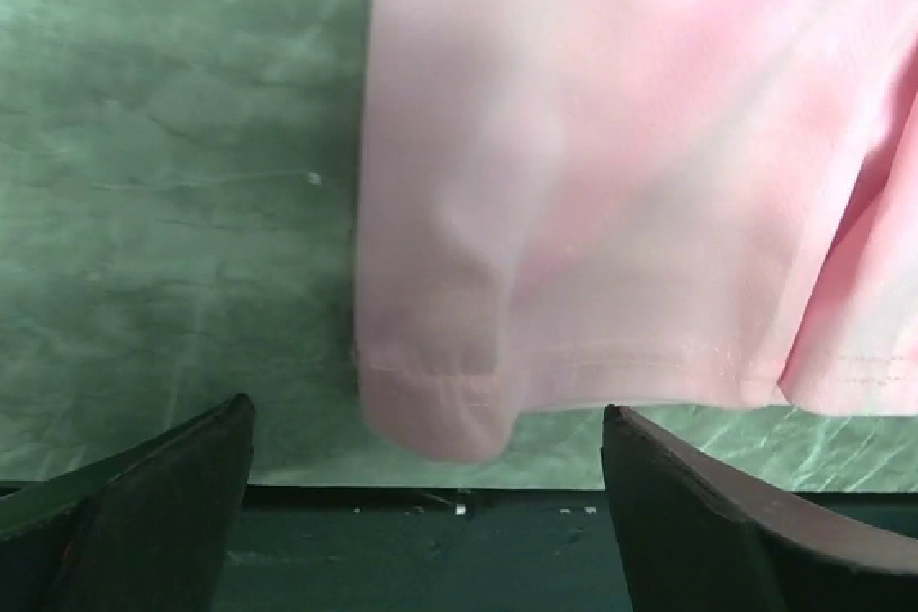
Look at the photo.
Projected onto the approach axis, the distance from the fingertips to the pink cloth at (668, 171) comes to 5.4 centimeters.
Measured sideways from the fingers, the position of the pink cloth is 6.0 centimeters right.
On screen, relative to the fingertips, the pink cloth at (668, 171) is higher.
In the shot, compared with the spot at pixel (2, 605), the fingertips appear higher.
